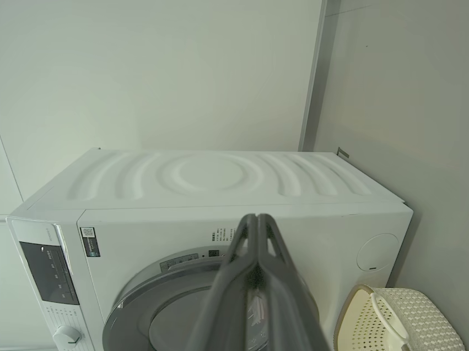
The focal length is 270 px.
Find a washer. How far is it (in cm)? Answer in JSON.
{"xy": [124, 229], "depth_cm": 45.6}
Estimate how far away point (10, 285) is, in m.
0.992
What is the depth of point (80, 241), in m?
0.451
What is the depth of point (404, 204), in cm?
61.3
